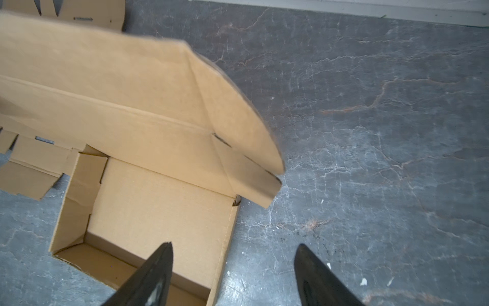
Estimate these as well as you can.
1. Is the gripper currently to the right of the box seen at (70, 77), so that it must move left?
Yes.
2. In the tool frame, what's the up-or-down component of the offset to the box seen at (70, 77) from the tool axis? Measure in m.
Up 0.081 m.
3. How much further along its pointing direction must the tool tip go to reach the level of the box seen at (70, 77)? Measure in m.
0.026 m.
